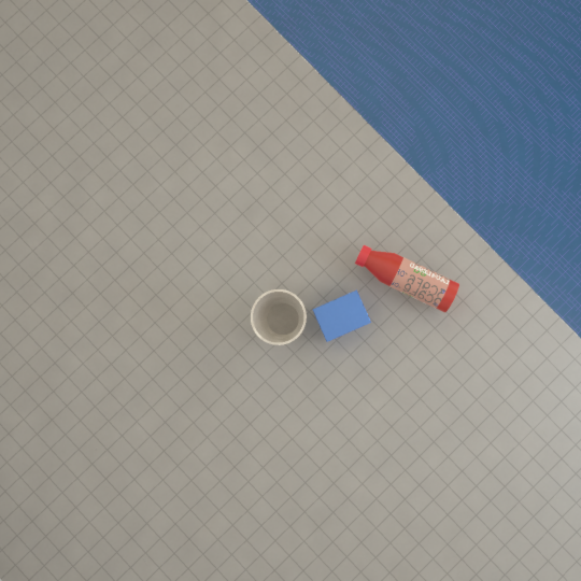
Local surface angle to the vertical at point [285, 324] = 90°
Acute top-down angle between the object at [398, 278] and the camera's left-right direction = 26°
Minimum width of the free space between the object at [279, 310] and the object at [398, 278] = 10 centimeters
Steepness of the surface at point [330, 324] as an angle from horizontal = 0°
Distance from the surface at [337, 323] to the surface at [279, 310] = 9 centimeters
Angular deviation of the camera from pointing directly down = 6°
